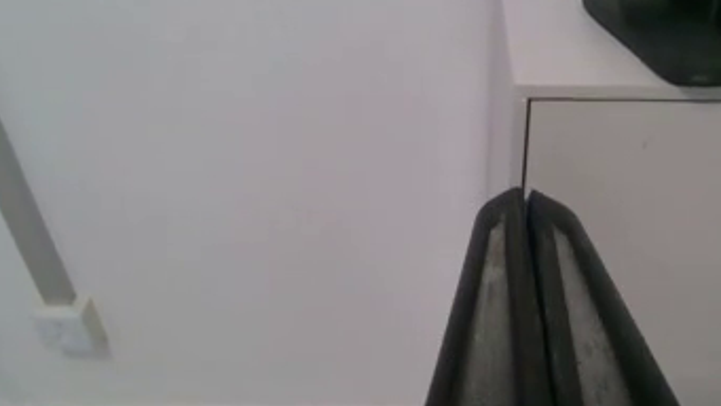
Let me know the depth of the surface at (237,20). (Unit: centimetres)
=> 64.7cm
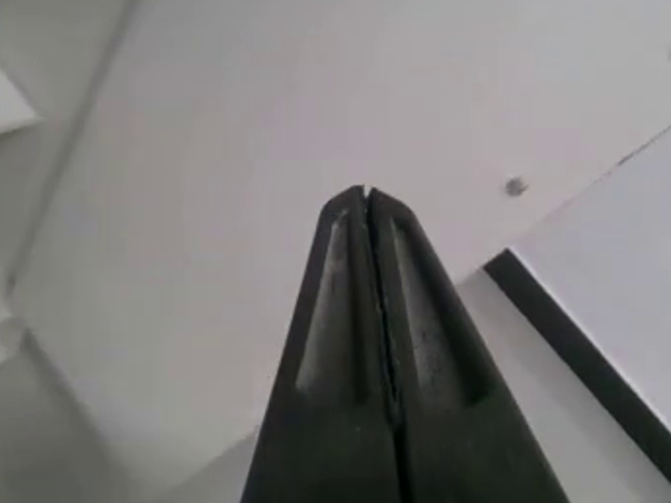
Let me know the depth of the surface at (623,328). (Unit: centimetres)
=> 143.3cm
